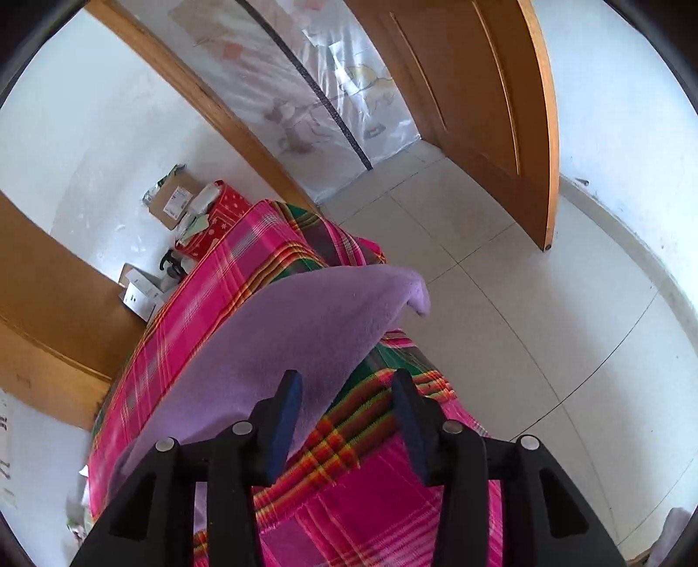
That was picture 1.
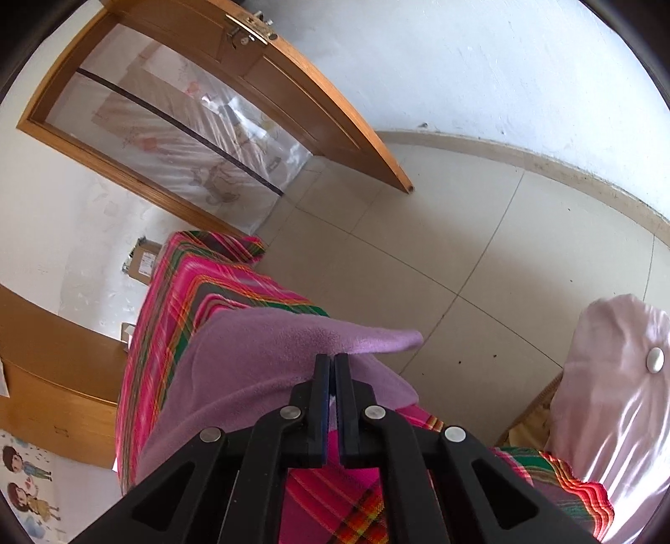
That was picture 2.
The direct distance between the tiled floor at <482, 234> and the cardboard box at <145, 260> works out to 156.9 centimeters.
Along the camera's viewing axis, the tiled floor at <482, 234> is 76.6 centimeters out.
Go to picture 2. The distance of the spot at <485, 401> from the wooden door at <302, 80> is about 115.8 centimeters.
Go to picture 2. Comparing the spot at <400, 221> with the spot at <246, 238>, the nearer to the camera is the spot at <246, 238>.
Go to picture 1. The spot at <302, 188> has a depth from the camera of 137.9 centimeters.
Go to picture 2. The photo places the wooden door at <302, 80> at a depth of 63.1 centimeters.
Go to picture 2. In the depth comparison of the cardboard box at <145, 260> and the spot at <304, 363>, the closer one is the spot at <304, 363>.
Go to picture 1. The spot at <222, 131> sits 81.0 centimeters from the camera.
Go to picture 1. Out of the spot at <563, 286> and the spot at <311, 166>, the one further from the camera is the spot at <311, 166>.
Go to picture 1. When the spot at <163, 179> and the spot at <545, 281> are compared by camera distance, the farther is the spot at <163, 179>.
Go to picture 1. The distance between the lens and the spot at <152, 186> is 82.7 centimeters.
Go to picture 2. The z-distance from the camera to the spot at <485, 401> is 59.9 centimeters.
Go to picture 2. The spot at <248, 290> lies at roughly 34.7 centimeters from the camera.
